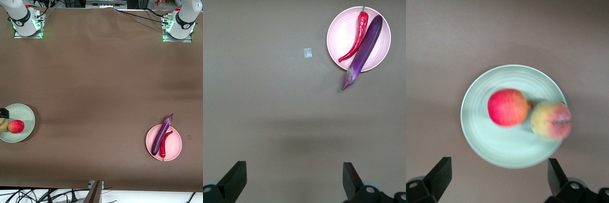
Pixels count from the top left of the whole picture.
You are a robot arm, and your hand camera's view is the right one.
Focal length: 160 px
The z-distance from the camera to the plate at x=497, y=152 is 14.9 inches.
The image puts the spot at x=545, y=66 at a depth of 13.5 inches.
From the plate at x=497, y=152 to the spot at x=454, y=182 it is 5.8 inches.
